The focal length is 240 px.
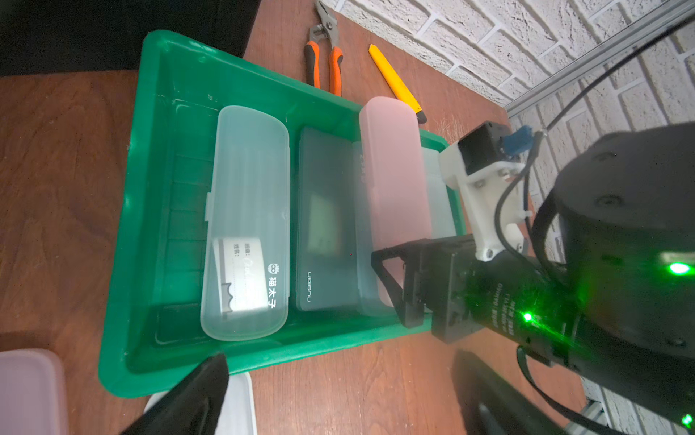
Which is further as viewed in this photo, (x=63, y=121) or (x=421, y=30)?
(x=421, y=30)

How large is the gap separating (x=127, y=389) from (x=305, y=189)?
7.79 inches

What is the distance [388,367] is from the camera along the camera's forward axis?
0.298m

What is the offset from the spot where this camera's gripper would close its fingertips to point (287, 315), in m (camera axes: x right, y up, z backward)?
(-0.052, -0.031, -0.136)

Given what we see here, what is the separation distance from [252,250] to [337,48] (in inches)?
12.21

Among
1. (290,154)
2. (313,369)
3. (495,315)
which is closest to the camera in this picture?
(495,315)

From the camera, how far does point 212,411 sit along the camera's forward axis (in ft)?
0.265

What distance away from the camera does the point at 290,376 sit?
0.782 ft

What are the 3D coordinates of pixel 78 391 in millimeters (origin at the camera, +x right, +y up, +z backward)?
(-182, -108, -167)

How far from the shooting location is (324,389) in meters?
0.251

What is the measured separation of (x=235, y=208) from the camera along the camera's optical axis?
23.2 centimetres

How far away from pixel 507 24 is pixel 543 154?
34.3cm

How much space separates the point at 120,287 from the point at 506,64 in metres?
0.800

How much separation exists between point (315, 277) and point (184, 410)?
0.606 feet

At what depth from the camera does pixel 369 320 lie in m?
0.252

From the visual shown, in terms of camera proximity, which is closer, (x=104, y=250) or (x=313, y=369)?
(x=104, y=250)

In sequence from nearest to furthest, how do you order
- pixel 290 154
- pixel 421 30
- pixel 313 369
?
pixel 313 369, pixel 290 154, pixel 421 30

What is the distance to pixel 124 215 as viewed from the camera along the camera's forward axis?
0.154 metres

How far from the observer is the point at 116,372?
13.5 cm

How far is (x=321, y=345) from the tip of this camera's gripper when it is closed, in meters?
0.109

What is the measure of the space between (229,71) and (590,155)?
266mm

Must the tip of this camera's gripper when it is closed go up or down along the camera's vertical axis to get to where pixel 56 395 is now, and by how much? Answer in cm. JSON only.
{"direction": "down", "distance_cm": 5.2}

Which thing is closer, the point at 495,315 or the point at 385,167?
the point at 495,315

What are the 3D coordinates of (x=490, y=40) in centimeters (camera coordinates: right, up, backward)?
(32.1, 37.2, -52.7)

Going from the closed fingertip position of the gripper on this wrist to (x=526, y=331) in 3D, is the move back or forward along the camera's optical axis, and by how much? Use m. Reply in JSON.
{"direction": "forward", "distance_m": 0.057}

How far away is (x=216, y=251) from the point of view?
21.4 cm

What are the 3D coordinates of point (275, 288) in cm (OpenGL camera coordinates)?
(-6.3, -5.7, -23.0)
